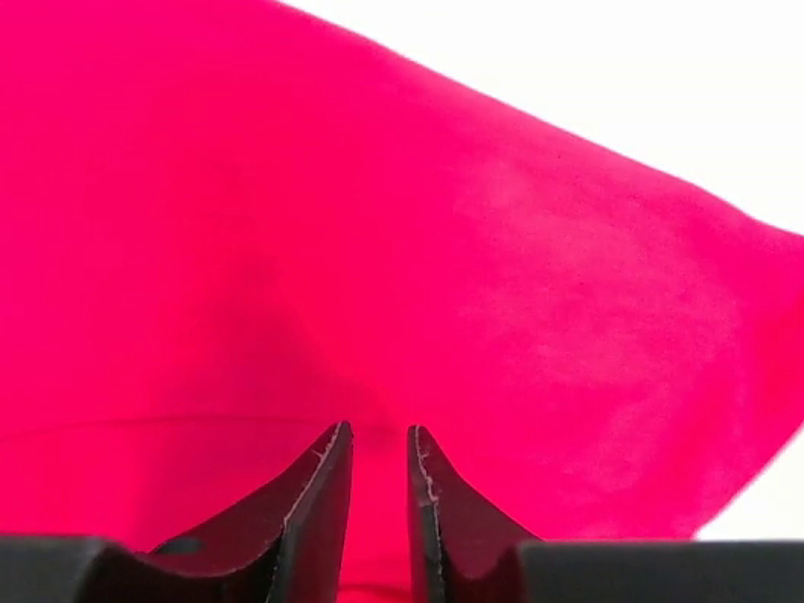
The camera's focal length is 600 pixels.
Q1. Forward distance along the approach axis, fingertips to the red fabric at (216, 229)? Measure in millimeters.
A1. Still 40 millimeters.

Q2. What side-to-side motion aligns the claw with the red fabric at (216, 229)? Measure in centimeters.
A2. I'd say 4.0 centimeters left.

